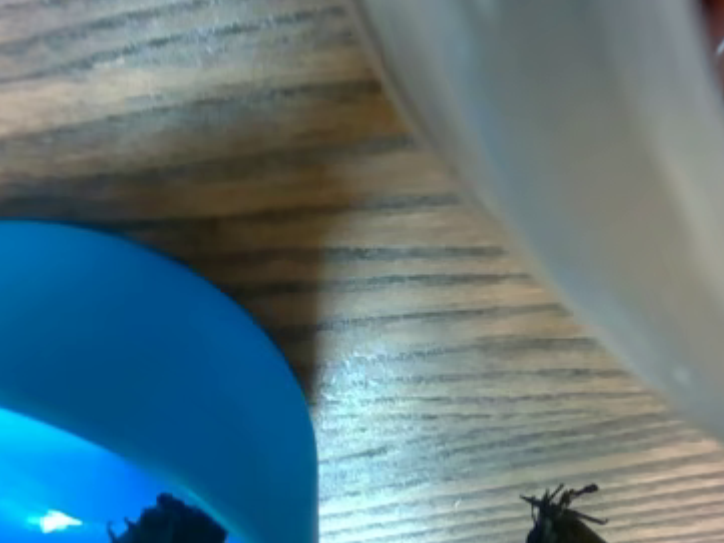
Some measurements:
Say the depth of the surface at [458, 117]. A rough figure will do.
Answer:
94 millimeters
What's the straight distance from the surface at [434, 419] over to the surface at [458, 117]? A rough figure will do.
Answer:
56 millimeters
Please determine how far apart the surface at [3, 127] and the surface at [295, 73] are. A rough figure will do.
Answer:
43 millimeters
The surface at [434, 419] nearer to the lens than the surface at [452, 61]?
Answer:
nope
How far away does the surface at [3, 127] sit from the point where this was shot? A rough figure will do.
Answer:
95 millimeters
